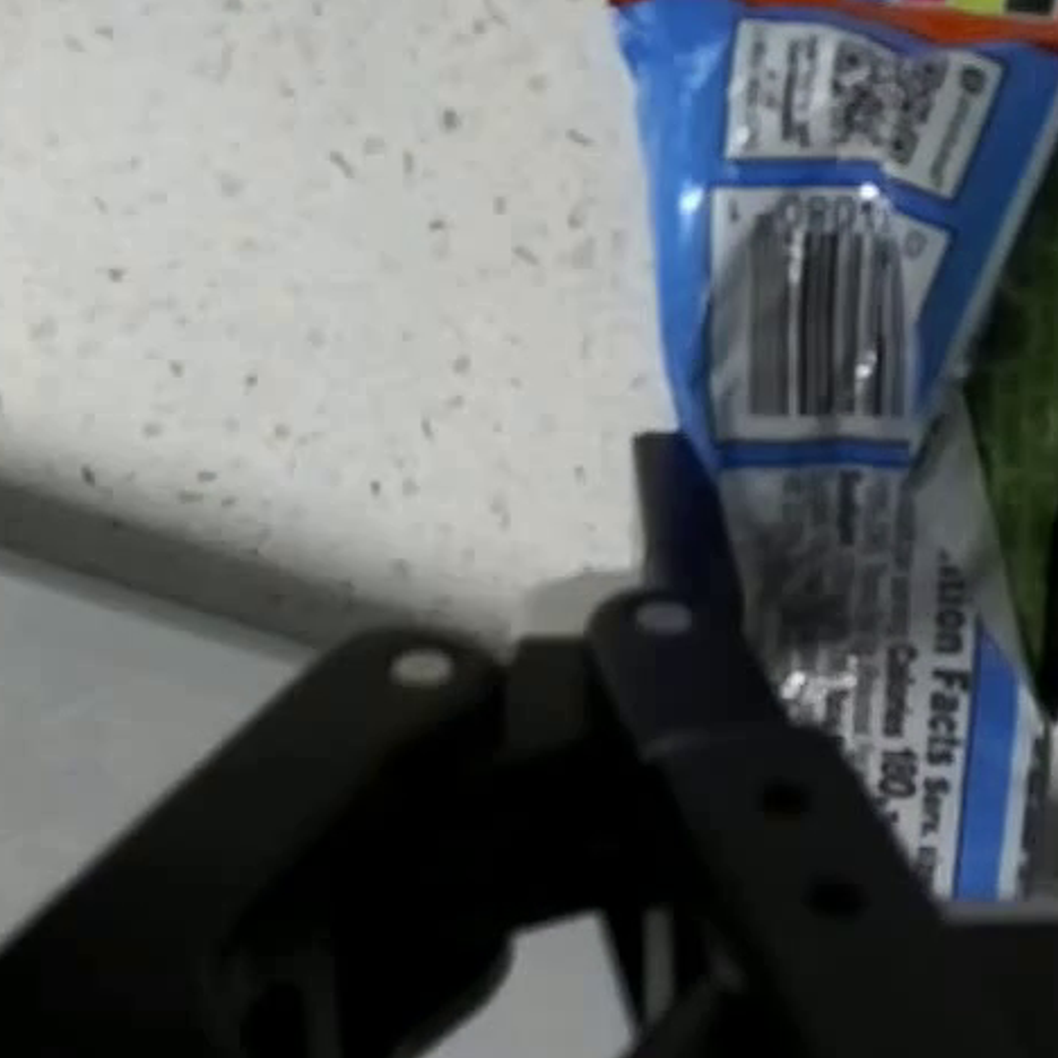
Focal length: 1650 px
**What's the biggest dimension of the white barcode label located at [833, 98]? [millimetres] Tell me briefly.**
Roughly 22 millimetres at its longest.

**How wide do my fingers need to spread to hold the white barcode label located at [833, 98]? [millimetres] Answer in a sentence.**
It's about 10 millimetres across.

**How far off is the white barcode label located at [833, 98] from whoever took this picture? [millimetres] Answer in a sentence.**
The camera is 141 millimetres from the white barcode label located at [833, 98].

